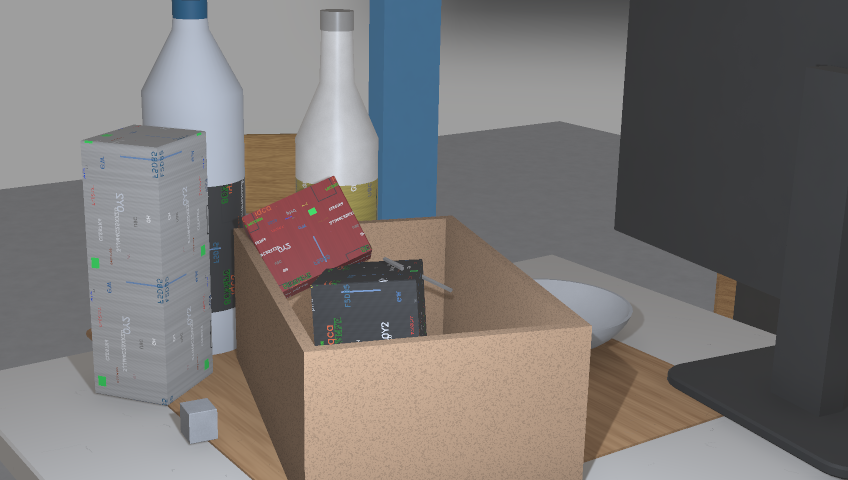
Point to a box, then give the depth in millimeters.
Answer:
(307,235), 975 millimeters

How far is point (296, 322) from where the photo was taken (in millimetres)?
798

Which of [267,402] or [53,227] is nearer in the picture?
[267,402]

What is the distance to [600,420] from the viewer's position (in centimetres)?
94.2

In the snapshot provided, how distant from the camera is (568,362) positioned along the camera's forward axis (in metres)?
0.807

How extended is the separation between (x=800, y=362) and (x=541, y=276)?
1.334 ft

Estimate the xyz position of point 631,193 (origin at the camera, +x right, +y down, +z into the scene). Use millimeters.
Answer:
(205, -46, 1165)

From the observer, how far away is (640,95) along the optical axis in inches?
44.69

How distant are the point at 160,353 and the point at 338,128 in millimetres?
255

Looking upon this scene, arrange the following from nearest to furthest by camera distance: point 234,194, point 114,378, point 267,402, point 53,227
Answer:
point 267,402 < point 114,378 < point 234,194 < point 53,227

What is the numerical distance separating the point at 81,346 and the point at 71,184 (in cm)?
213.0

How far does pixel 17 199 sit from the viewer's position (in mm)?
5192

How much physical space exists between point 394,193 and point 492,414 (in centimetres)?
281.9

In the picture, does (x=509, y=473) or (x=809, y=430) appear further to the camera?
(x=809, y=430)

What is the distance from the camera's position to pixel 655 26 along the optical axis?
1104 mm

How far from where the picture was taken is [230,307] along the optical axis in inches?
41.69

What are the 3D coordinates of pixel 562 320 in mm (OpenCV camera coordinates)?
(98, 57, 830)

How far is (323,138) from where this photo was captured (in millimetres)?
1044
